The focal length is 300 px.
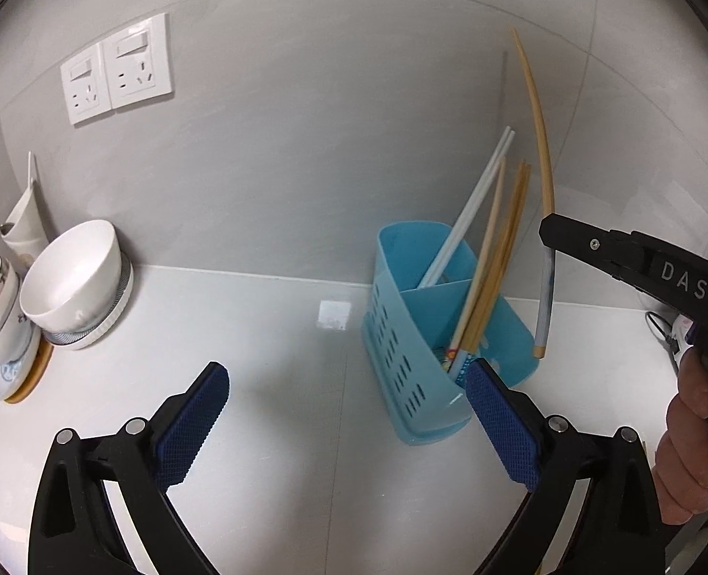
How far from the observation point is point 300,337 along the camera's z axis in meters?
0.320

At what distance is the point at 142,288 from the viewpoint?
0.340 meters

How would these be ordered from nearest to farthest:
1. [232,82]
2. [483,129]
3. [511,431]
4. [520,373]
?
[511,431] < [520,373] < [232,82] < [483,129]

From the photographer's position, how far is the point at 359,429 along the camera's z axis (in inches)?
10.11

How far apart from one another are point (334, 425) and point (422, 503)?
11.5cm

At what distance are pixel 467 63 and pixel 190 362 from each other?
400 mm

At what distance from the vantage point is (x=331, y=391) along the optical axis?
0.924 feet

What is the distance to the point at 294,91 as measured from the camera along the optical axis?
207 mm

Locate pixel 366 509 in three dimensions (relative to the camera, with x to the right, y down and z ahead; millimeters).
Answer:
(13, 194, 204)

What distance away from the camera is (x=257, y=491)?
0.205 metres

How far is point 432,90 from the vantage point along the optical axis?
201mm

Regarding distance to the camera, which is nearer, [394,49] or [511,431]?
[511,431]

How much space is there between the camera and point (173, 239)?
0.332 metres

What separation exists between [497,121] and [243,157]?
0.243 meters

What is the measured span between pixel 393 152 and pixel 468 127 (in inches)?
2.96

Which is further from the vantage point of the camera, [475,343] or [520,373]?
[475,343]

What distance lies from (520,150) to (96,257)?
1.585 feet

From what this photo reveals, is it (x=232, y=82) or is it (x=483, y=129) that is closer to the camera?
(x=232, y=82)

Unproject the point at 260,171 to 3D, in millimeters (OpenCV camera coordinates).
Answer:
(-92, -115, 266)

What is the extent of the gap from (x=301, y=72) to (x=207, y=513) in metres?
0.392

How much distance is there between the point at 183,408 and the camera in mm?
73

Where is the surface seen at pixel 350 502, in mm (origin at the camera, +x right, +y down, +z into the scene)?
(-1, 188, 208)

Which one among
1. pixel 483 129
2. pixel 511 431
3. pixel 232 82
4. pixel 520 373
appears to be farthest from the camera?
pixel 483 129
